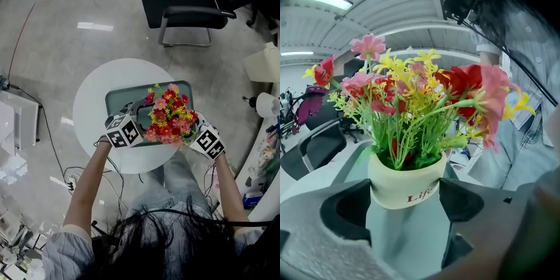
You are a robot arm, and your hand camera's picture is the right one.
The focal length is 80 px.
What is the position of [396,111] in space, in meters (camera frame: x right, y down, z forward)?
(-0.018, -0.023, 0.062)

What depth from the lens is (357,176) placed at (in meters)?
0.124

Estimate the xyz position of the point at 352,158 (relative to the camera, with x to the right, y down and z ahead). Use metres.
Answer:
(-0.155, 0.044, 0.150)

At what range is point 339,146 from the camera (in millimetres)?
473

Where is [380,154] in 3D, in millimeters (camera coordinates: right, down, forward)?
(-42, 16, 82)

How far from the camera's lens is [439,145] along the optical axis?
94 millimetres

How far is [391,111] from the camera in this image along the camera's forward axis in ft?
0.198

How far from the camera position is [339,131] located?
0.464 meters

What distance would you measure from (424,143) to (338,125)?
711 millimetres

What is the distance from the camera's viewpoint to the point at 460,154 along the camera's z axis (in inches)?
51.35

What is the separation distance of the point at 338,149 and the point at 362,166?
595 mm

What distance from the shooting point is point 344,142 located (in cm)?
52.8

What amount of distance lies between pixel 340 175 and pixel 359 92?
0.508 ft

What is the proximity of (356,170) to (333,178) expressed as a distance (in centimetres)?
5.0

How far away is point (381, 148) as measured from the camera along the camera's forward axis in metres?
0.083

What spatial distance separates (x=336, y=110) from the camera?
0.373 m
